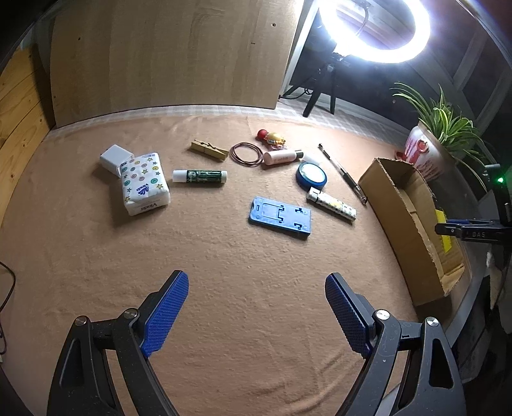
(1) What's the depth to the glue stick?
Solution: around 0.255 m
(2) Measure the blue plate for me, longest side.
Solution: around 0.081 m
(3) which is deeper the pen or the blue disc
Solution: the pen
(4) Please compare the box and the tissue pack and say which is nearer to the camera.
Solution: the tissue pack
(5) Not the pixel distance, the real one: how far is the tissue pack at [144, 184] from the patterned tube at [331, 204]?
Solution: around 0.262 m
